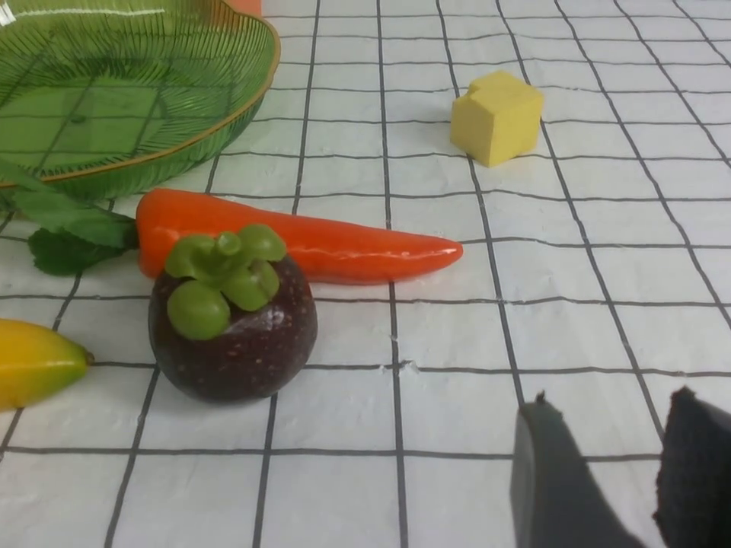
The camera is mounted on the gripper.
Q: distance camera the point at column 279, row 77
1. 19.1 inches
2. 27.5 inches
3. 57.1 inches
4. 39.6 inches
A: 1
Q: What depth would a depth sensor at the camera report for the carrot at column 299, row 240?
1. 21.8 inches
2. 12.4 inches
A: 2
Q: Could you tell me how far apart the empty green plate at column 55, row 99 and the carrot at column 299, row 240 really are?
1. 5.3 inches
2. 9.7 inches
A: 2
